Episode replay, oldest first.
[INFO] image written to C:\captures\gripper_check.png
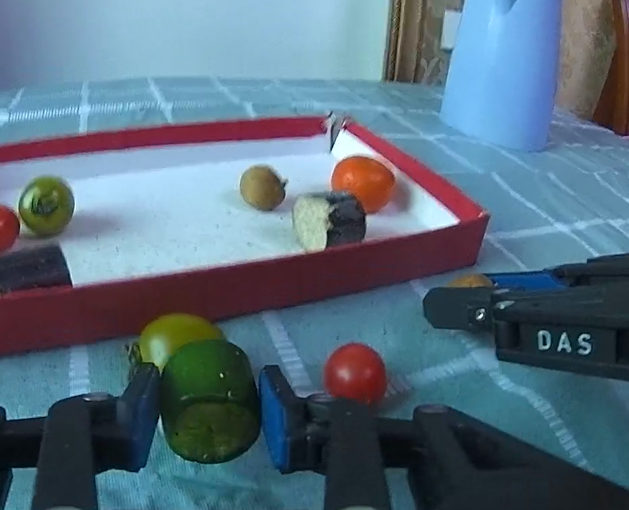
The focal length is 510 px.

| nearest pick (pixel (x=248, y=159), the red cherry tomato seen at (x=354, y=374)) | the red cherry tomato seen at (x=354, y=374) |
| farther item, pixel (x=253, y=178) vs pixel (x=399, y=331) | pixel (x=253, y=178) |
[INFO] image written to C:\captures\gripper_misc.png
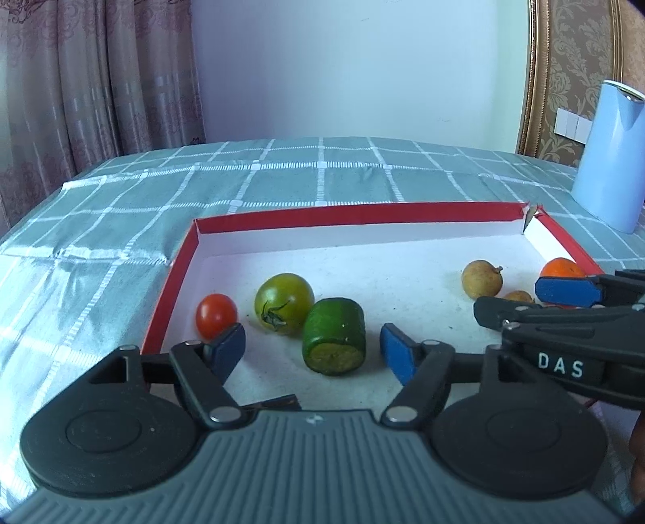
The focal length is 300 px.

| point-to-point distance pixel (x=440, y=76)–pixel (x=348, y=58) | 32 cm |
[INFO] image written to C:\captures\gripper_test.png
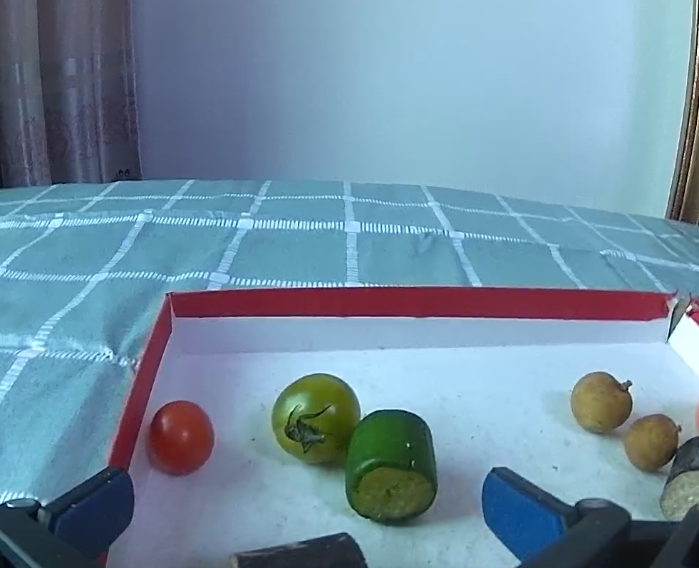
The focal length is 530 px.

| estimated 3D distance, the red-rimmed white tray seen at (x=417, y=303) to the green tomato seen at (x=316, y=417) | 11 cm |
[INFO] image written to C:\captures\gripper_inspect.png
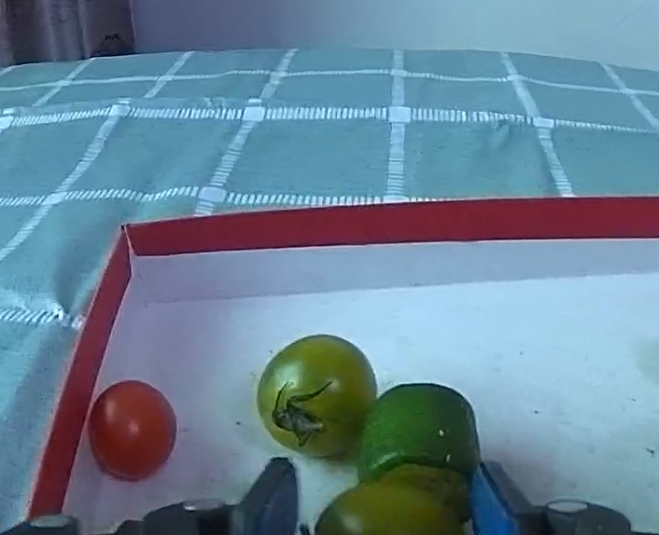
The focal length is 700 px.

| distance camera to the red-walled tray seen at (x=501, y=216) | 26 cm |
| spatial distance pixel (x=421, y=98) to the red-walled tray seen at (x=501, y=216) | 23 cm |
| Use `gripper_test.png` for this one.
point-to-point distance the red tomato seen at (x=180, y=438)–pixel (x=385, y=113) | 102 cm |
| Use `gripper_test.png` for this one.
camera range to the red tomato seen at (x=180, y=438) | 19 cm |
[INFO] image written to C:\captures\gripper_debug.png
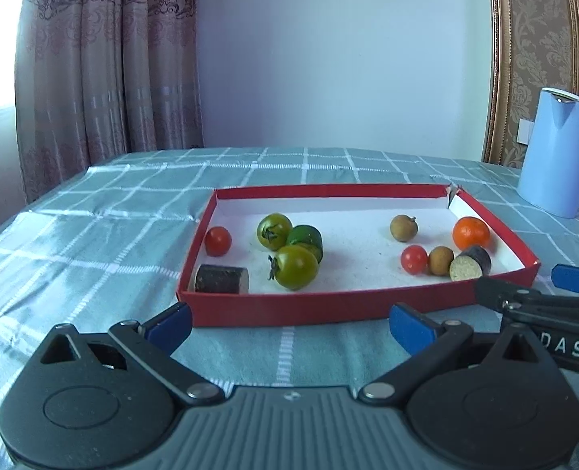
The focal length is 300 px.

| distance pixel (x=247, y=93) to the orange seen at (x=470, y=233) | 117 cm |
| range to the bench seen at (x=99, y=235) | 32 cm |
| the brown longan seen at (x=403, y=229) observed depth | 30 cm |
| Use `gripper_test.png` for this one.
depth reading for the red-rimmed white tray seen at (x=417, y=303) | 28 cm |
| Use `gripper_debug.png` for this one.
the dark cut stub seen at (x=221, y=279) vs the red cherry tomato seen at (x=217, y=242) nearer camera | the dark cut stub |
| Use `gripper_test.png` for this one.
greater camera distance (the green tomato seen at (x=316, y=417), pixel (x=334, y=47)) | pixel (x=334, y=47) |
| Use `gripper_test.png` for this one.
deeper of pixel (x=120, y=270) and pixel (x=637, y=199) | pixel (x=637, y=199) |
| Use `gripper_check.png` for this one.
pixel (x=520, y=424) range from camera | 19 cm |
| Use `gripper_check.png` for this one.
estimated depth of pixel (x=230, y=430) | 13 cm |
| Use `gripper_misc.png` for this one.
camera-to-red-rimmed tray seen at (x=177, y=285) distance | 18 cm |
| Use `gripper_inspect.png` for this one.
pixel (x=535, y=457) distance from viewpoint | 20 cm |
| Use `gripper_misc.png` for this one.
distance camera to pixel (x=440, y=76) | 83 cm |
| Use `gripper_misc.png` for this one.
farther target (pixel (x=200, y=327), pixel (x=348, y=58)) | pixel (x=348, y=58) |
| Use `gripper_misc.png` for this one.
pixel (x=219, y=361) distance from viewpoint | 11 cm |
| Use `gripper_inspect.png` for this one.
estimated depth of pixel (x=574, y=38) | 102 cm |
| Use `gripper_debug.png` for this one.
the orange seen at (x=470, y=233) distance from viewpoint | 27 cm |
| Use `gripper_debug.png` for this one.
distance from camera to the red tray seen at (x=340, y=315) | 20 cm |
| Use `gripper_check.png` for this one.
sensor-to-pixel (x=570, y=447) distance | 18 cm |
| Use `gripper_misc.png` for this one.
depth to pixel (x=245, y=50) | 94 cm |
